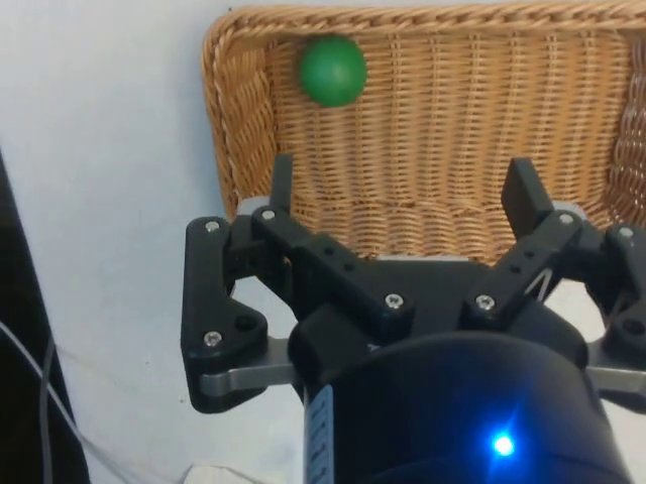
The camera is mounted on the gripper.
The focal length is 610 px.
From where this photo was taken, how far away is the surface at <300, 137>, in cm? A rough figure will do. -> 44 centimeters.
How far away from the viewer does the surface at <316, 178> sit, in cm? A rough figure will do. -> Estimated at 46 centimeters.
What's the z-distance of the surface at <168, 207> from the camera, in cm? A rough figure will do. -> Approximately 50 centimeters.
